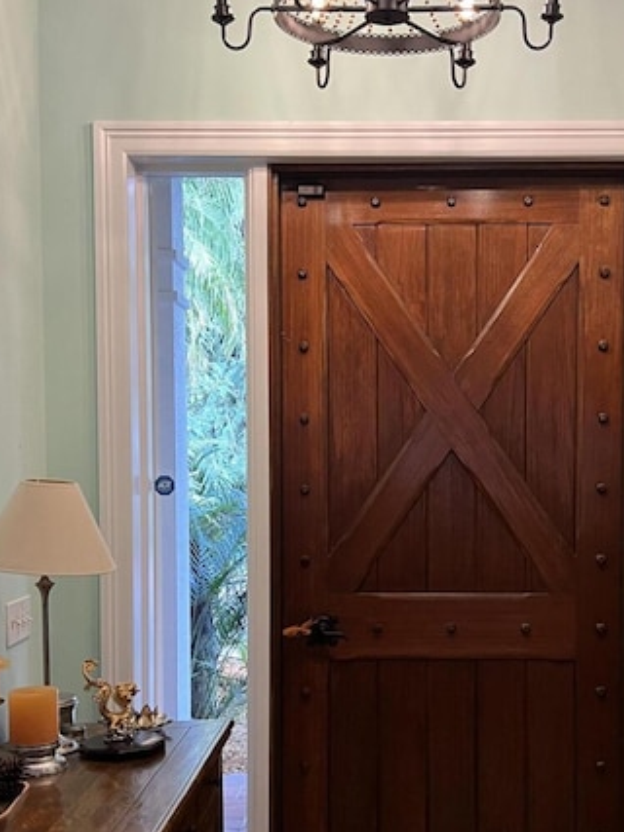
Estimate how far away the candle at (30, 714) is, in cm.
235.0
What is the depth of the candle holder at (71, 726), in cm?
258.2
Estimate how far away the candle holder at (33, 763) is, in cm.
234.2
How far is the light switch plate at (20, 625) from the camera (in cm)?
286.5
